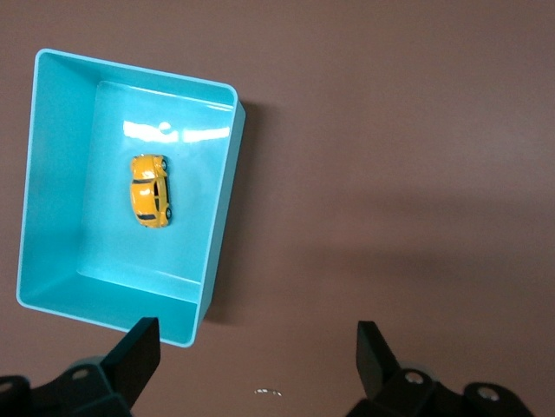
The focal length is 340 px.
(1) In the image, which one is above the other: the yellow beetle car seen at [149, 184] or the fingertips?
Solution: the yellow beetle car seen at [149, 184]
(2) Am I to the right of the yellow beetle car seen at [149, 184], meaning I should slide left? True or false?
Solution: true
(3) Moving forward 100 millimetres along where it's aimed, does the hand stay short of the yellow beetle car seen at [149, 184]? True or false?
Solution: true
